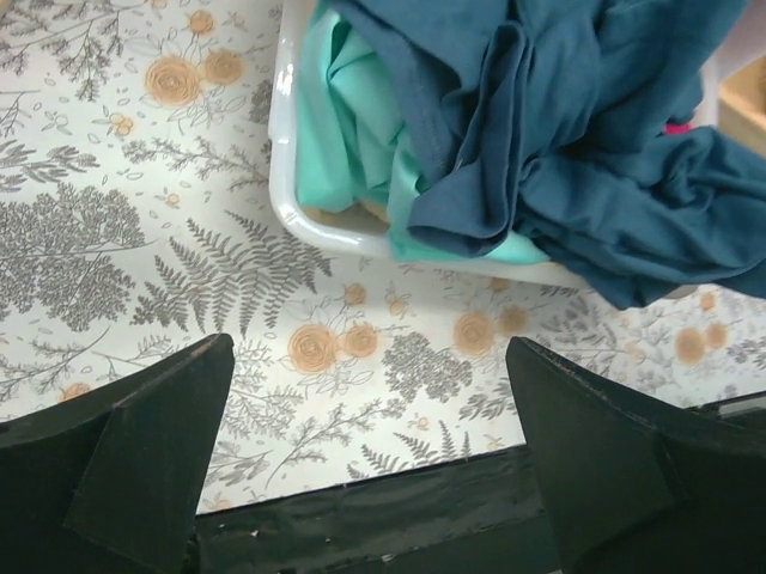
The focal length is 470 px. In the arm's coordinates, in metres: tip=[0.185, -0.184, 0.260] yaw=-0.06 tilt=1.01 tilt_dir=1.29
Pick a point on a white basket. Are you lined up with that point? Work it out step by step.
White basket: pixel (357, 236)
Where the gripper would land if it went straight down: (272, 341)
Error right in the image ≈ 0.037 m
Error up in the image ≈ 0.067 m
Image right, in the arm's axes = (cos(yaw), sin(yaw)) = (cos(-0.06), sin(-0.06)) = (0.998, -0.060)
Image up, in the arm's axes = (-sin(yaw), cos(yaw)) = (0.060, 0.998)
Move = error right × image right + error up × image up = 0.037 × (0.998, -0.060) + 0.067 × (0.060, 0.998) = (0.041, 0.065) m
Goal = tip + move = (0.185, -0.184) + (0.041, 0.065) = (0.226, -0.119) m
Distance to move = √(0.041² + 0.065²) = 0.077 m
Lined up (within 0.02 m)? 0.077 ≥ 0.02, so no
